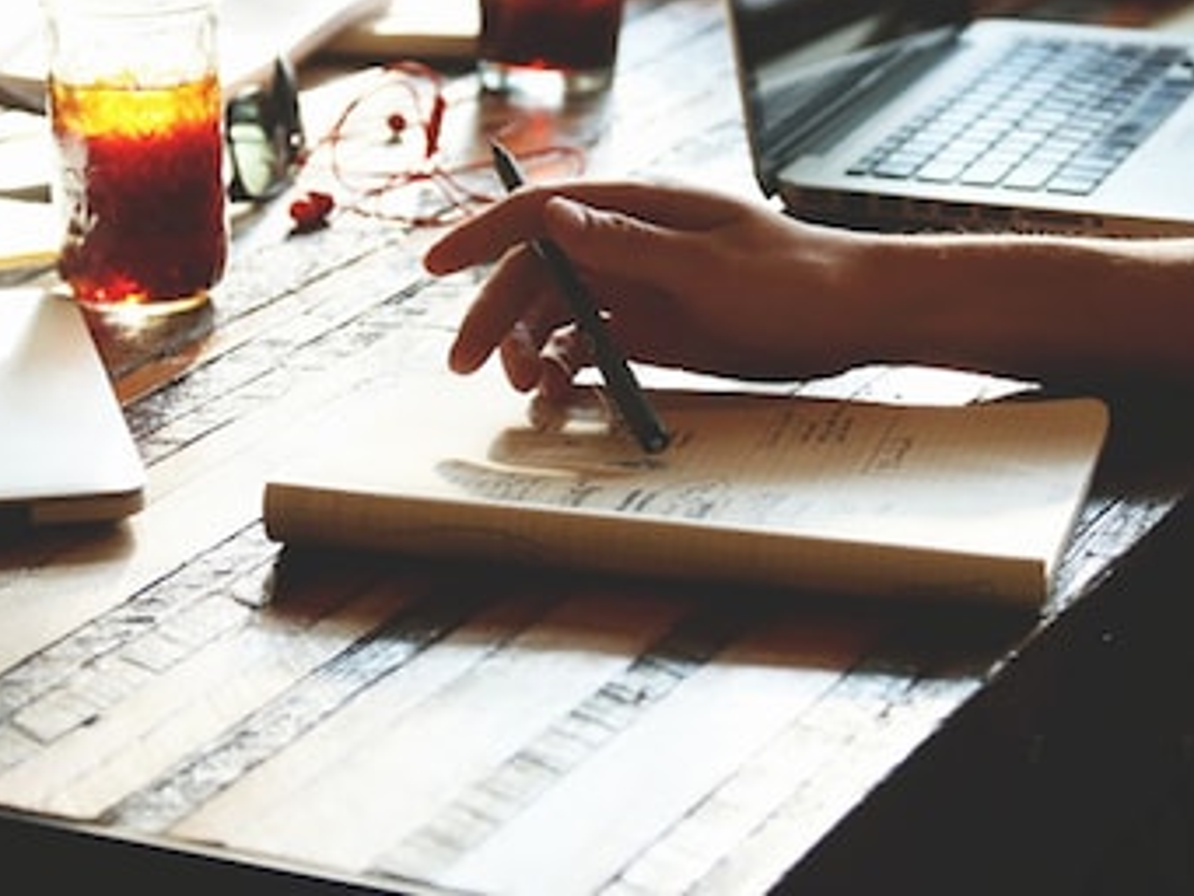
> From the camera's point of view, is the book on table @ 712,491 or the laptop keyboard farther away? Answer in a sentence.
It would be the laptop keyboard.
> The length of the book on table @ 712,491 is what? Answer in a sentence.
It measures roughly 0.24 metres.
> How far away does the black pen @ 589,327 sit from the point where this was shot? Tell me briefly.
Roughly 1.25 metres from the viewpoint.
